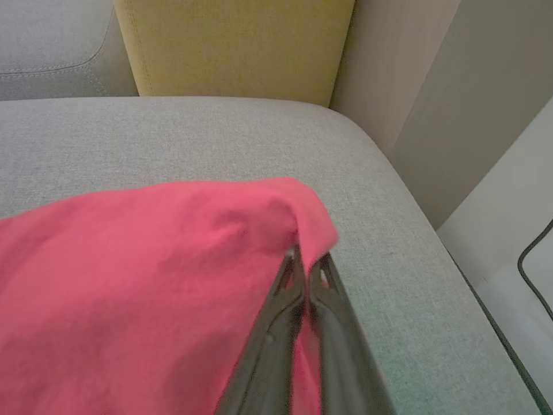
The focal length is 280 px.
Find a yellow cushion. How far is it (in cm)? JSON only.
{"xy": [230, 48], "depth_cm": 36.4}
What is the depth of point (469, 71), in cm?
31.9
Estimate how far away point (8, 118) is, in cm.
24.5
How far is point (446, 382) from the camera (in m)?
0.170
